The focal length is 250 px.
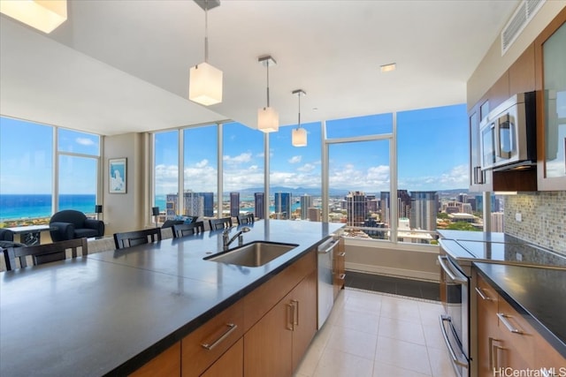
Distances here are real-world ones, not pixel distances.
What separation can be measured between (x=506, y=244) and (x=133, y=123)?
22.2 ft

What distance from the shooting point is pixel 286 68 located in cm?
267

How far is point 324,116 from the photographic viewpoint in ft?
14.6

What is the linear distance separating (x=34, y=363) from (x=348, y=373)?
1.94m

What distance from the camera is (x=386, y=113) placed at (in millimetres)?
4301

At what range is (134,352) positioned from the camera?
2.22 feet

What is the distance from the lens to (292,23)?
1978mm

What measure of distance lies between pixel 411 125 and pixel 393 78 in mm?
1570

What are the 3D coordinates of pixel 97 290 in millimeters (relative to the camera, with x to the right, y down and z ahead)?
(-836, 459, 1110)

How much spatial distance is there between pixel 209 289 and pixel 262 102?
10.2 feet

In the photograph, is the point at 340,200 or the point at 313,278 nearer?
the point at 313,278

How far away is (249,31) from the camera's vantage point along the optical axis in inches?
81.7

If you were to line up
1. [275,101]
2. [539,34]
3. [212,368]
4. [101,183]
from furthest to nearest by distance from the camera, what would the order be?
[101,183] → [275,101] → [539,34] → [212,368]

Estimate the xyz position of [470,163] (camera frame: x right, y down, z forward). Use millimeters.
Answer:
(1969, -261, 2590)

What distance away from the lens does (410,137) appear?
13.7 feet

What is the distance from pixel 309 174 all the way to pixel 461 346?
11.9ft

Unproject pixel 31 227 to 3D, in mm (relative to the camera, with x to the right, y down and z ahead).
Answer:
(-5416, 838, 5297)

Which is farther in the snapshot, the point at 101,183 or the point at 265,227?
the point at 101,183

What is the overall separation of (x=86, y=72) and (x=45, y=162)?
416 centimetres

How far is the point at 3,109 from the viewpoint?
4.63 meters

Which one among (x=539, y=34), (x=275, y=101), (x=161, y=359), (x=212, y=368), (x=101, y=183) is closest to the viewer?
(x=161, y=359)

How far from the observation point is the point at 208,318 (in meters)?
0.93

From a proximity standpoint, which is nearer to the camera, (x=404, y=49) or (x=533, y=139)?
(x=533, y=139)
